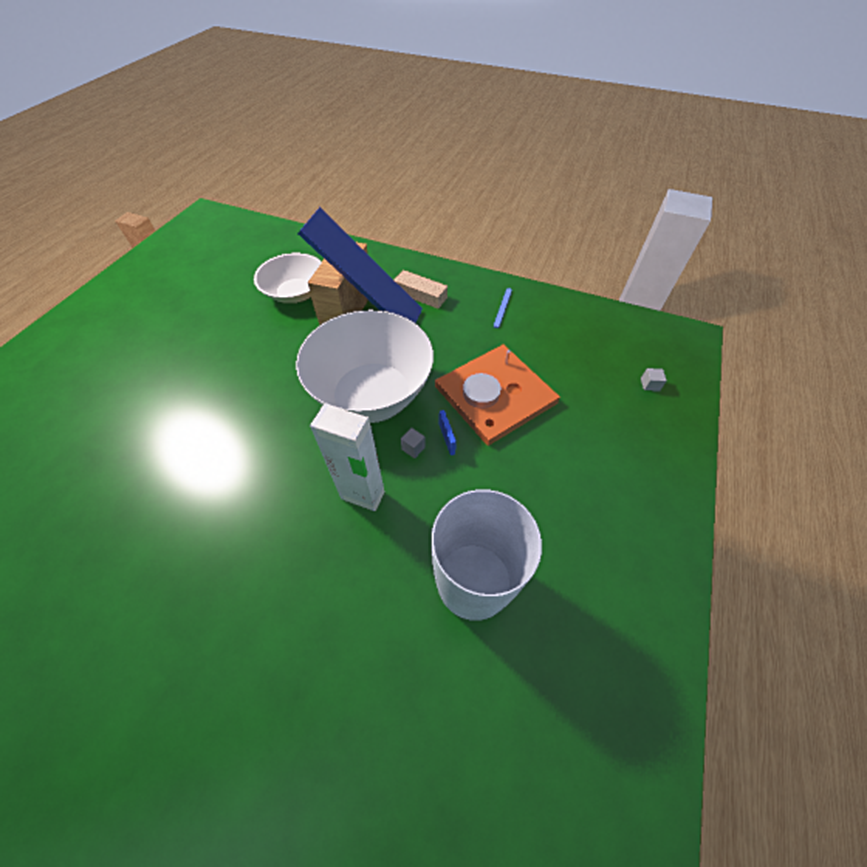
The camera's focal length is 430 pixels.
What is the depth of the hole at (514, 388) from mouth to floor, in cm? Approx. 0.8 cm
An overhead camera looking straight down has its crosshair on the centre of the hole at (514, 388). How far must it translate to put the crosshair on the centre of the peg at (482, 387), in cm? Approx. 5.0 cm
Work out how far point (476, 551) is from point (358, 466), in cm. Approx. 17.9 cm
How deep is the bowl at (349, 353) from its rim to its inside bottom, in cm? Approx. 7.5 cm
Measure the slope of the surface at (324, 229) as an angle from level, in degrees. Approx. 44 degrees
